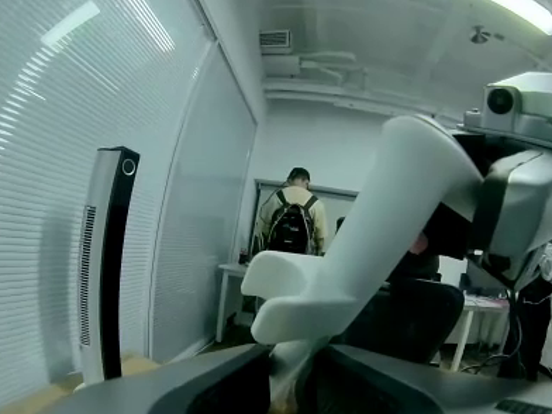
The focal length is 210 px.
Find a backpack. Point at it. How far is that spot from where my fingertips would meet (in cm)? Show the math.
Where the fingertips would meet: pixel (311, 338), depth ≈ 11.0 cm
Backpack: pixel (292, 220), depth ≈ 152.8 cm
Ahead = object depth − fingertip depth = 152.8 − 11.0 = 141.8 cm
Right of the fingertips ≈ -4.3 cm
Down from the fingertips ≈ -19.9 cm
Distance = √(ahead² + right² + down²) = √(141.8² + (-4.3)² + (-19.9)²) = 143.3 cm
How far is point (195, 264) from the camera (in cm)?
150.4
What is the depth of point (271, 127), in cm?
254.1
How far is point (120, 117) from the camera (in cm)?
66.6
